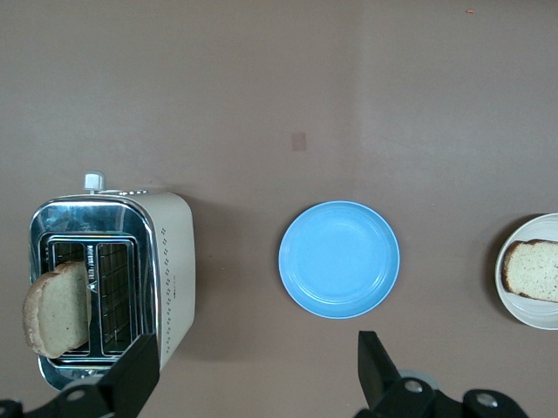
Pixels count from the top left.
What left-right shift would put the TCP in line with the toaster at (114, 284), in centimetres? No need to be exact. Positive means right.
-20

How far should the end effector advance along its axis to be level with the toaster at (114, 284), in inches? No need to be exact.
10

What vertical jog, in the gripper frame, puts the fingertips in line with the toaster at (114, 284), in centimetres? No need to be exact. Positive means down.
5

